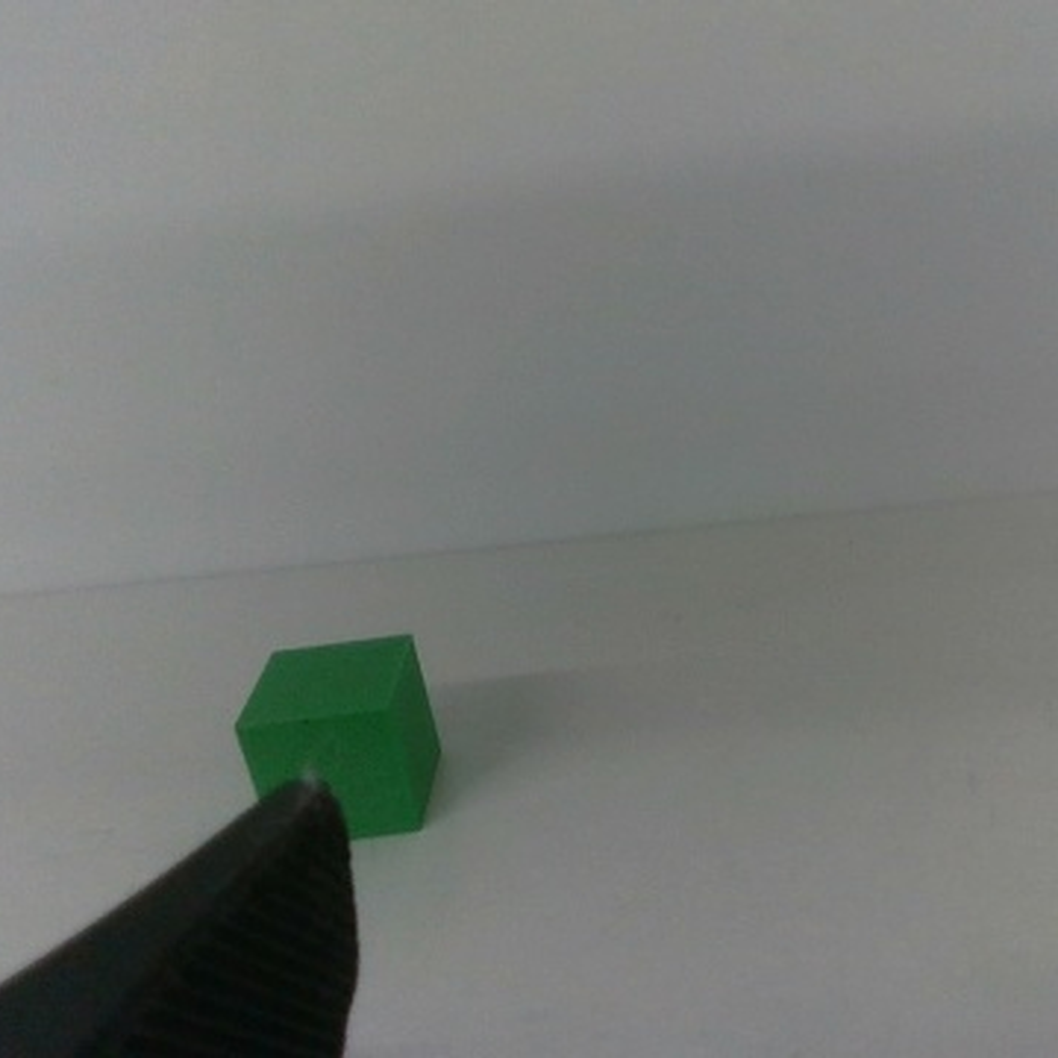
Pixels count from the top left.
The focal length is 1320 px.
Width of the green cube greater than 8 cm? True or false? -> False.
How far from the camera would you say the green cube is? Reply in plain English. -> I'd say 43.6 cm.
